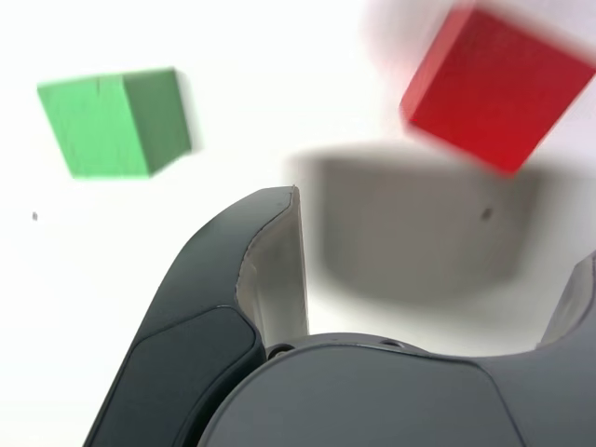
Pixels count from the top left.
Estimate the distance between the camera and the red cube at (499, 88).
Options: 265 mm | 107 mm | 168 mm

107 mm

From where this photo was taken, how far away is the spot at (64, 378)?
Options: 566 mm | 318 mm

318 mm

Looking at this photo, is the spot at (459, 33) farther from the camera than the green cube at (114, 122)?
Options: Yes | No

No

